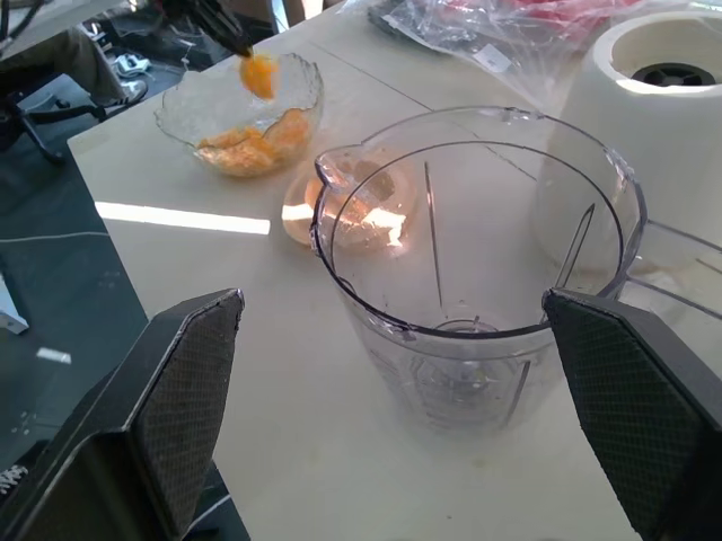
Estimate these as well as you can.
The z-distance from the camera to the point at 170,496 is 6 centimeters.
The range offset of the point at 290,131 beyond the point at 163,399 is 42 centimeters.
The 3D distance between the point at 290,131 and the point at 170,496 comes to 46 centimeters.
The segment joining the point at 669,47 and the point at 632,339 has a length of 32 centimeters.
